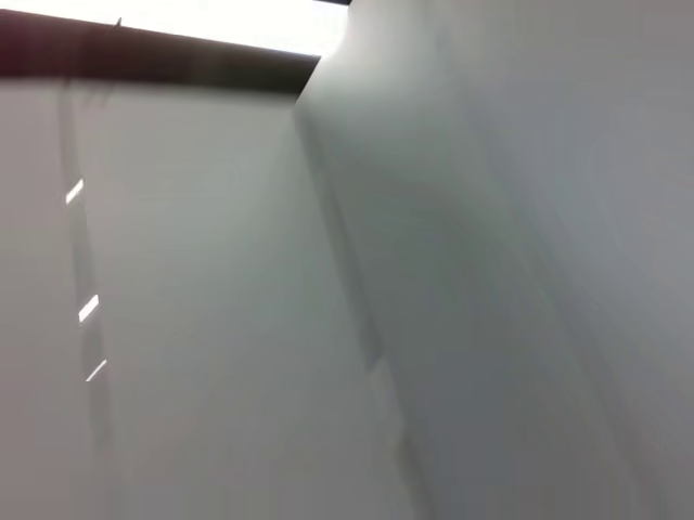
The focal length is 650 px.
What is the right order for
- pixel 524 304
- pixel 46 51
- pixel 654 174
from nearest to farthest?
pixel 654 174, pixel 524 304, pixel 46 51

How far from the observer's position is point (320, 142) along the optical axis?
3.889 feet

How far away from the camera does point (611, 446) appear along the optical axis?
0.657 meters

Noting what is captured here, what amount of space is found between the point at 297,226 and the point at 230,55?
2.140ft

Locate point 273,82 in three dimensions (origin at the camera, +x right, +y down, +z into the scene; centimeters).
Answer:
(-19.0, -42.3, 155.5)

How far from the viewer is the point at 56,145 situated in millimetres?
1015

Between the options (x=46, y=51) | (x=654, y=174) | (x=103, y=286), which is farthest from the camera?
(x=46, y=51)

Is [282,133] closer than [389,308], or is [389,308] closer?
[389,308]

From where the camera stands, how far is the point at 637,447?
631 mm

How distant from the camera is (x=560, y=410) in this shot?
0.714 meters

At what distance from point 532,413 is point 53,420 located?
588 mm

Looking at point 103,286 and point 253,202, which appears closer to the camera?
point 103,286

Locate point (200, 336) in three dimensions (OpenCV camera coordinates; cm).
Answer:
(-22.1, 10.8, 94.5)

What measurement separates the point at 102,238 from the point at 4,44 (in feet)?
2.112

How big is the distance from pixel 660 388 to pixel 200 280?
0.643 meters

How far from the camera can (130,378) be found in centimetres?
88.7

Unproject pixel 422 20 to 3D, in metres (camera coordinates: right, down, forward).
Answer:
(0.095, -0.338, 0.922)

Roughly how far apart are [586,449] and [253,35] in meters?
0.965

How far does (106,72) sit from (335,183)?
2.035 ft

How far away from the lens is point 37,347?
86.8cm

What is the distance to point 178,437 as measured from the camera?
873 mm

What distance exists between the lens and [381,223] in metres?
1.019

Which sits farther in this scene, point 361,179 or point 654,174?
point 361,179
